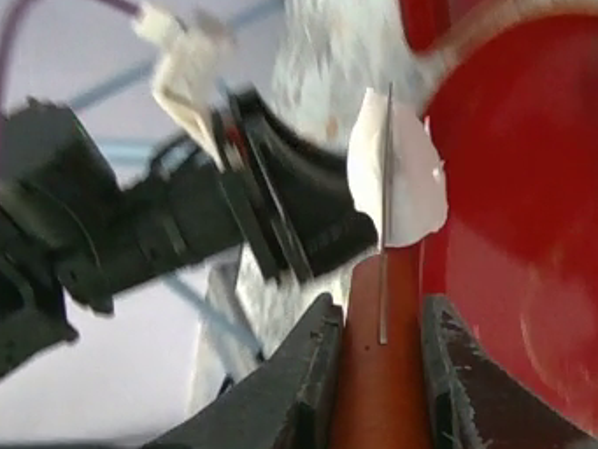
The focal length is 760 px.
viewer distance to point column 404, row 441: 0.098 meters
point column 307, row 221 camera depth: 0.434 meters
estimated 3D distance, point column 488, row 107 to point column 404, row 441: 0.341 meters
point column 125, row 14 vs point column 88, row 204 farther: point column 125, row 14
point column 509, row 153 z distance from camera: 0.406 meters
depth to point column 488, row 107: 0.413 meters
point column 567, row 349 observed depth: 0.363 meters
